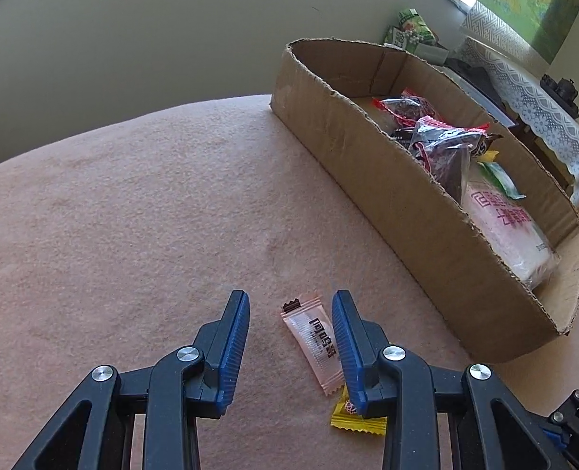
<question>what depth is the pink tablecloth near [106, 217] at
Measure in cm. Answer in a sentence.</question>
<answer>From where the picture was taken, the pink tablecloth near [106, 217] is about 14.8 cm away.</answer>
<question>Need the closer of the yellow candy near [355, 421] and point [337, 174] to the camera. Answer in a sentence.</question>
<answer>Depth-wise, of the yellow candy near [355, 421] and point [337, 174], the nearer is the yellow candy near [355, 421].</answer>
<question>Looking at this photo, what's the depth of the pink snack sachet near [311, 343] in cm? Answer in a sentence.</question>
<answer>The distance between the camera and the pink snack sachet near [311, 343] comes out to 13.0 cm.</answer>
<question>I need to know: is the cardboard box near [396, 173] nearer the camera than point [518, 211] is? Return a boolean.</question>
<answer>true</answer>
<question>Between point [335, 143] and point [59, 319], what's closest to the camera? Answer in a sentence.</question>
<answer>From the camera's viewpoint, the closer of point [335, 143] and point [59, 319] is point [59, 319].</answer>
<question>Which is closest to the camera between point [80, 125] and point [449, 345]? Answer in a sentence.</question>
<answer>Between point [80, 125] and point [449, 345], the one closer to the camera is point [449, 345].</answer>
